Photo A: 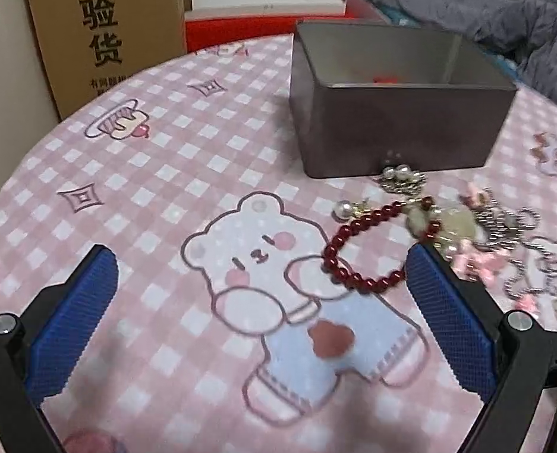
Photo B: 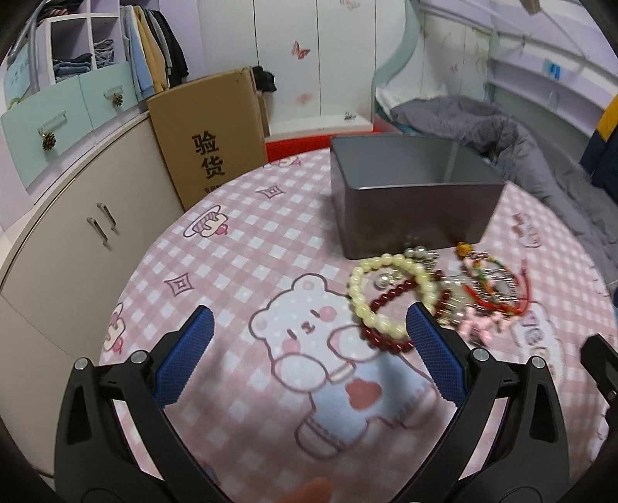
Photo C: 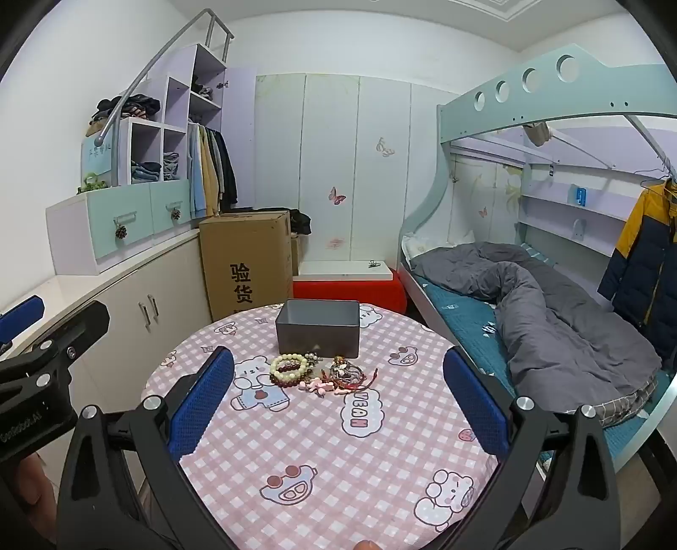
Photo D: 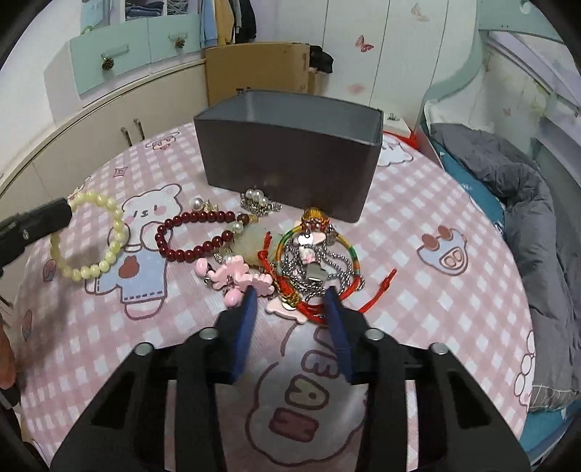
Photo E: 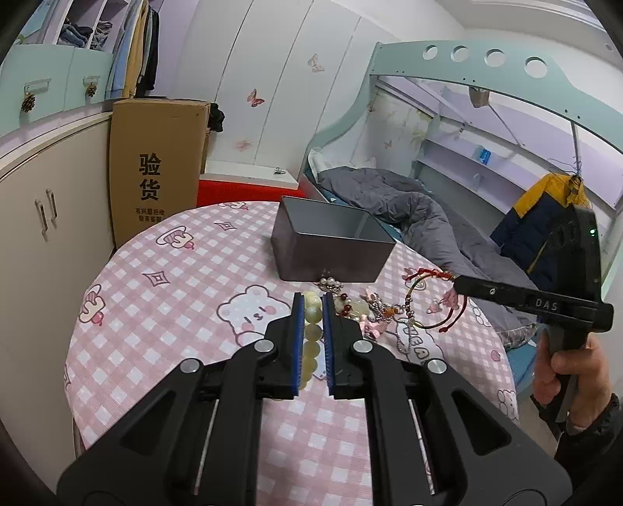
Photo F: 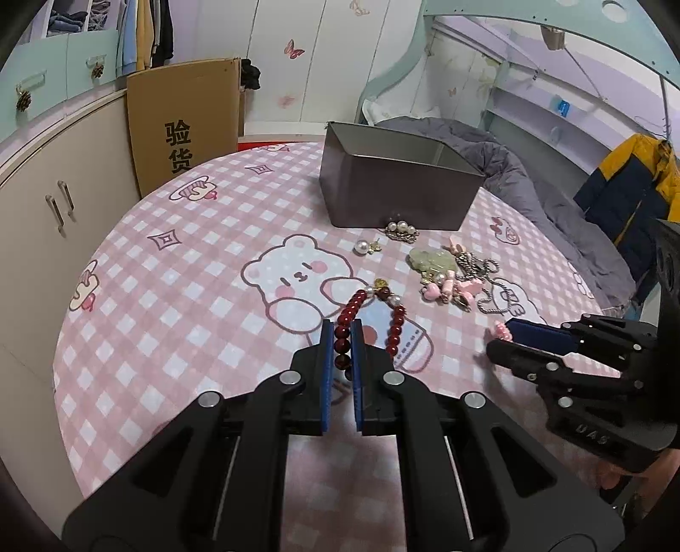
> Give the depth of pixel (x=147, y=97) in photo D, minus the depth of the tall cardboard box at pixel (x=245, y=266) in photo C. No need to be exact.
-67 cm
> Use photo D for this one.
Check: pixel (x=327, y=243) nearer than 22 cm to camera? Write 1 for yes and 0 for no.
1
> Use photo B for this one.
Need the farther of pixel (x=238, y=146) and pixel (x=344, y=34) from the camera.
pixel (x=344, y=34)
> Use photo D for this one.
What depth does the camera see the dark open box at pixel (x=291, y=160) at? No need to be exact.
16 cm
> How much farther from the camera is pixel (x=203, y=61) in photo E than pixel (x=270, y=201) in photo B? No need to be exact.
87 cm
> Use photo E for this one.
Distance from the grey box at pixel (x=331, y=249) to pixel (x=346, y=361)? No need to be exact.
21 cm
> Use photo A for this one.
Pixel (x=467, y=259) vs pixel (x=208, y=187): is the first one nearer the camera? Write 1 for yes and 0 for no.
1
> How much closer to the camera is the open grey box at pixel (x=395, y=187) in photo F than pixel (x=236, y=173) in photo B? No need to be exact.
80 cm
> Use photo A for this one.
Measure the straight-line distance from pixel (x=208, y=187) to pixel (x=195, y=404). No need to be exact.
13 cm
